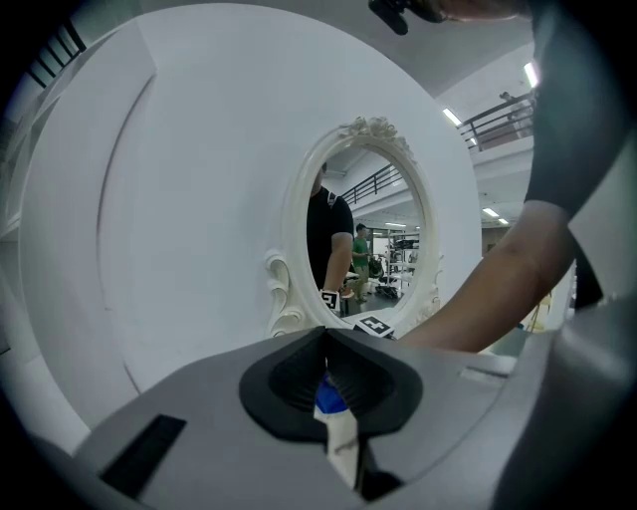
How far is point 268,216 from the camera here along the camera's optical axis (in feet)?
1.066

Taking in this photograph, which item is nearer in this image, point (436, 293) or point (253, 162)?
point (253, 162)

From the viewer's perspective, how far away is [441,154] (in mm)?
531

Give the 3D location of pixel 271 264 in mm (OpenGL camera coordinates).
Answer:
(-107, -21, -306)

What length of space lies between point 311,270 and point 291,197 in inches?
6.60

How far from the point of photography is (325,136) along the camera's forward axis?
12.88 inches

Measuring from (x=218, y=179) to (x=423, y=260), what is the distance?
692 millimetres

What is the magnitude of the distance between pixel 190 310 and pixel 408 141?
34.02 inches

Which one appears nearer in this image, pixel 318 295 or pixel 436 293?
pixel 318 295

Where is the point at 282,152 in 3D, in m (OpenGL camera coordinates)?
(-0.098, 0.249, -0.320)

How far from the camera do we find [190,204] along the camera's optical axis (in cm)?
27.4

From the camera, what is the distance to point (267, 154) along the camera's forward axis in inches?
12.28

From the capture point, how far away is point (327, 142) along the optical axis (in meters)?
0.327

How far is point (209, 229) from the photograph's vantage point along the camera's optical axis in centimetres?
29.2

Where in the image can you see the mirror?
(363, 249)

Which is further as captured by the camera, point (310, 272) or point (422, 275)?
point (422, 275)

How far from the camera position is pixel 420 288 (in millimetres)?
485

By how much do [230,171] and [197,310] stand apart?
0.340 metres
